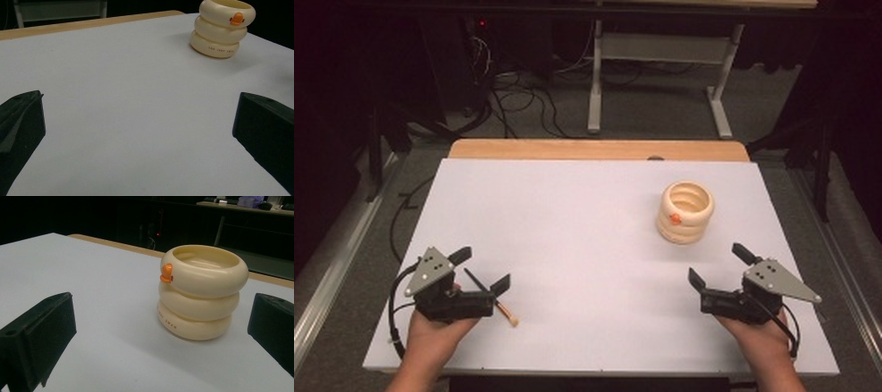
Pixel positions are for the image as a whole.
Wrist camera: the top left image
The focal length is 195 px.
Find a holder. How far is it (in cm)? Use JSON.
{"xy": [222, 27], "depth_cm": 36.1}
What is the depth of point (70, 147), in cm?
20.4
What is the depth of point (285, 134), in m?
0.067
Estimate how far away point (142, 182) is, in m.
0.184
